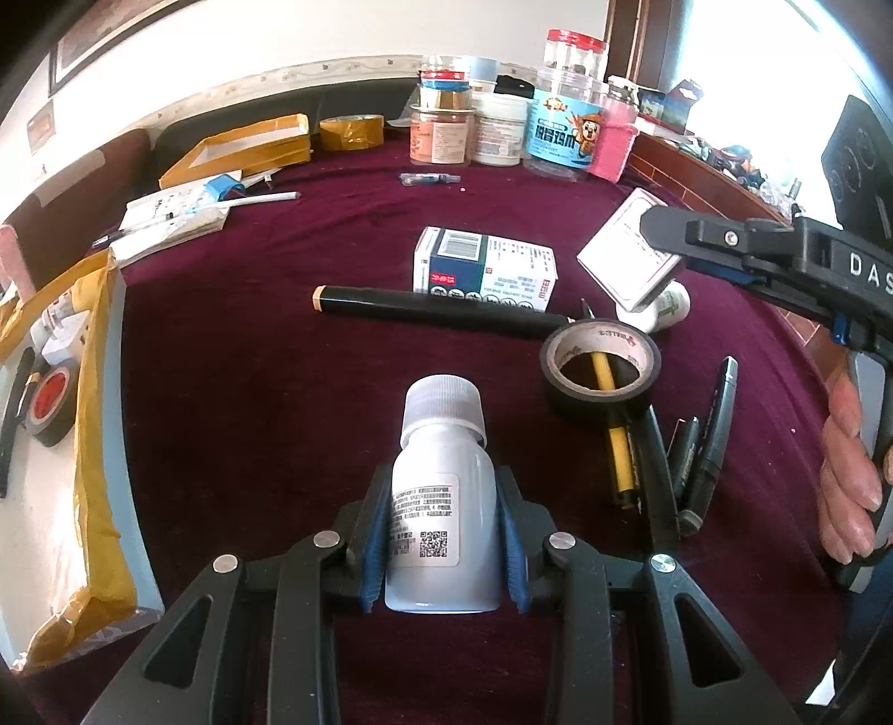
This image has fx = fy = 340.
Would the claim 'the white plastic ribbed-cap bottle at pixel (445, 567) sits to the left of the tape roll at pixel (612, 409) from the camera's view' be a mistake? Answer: no
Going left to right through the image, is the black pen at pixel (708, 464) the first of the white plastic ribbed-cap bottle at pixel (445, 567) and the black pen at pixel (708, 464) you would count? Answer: no
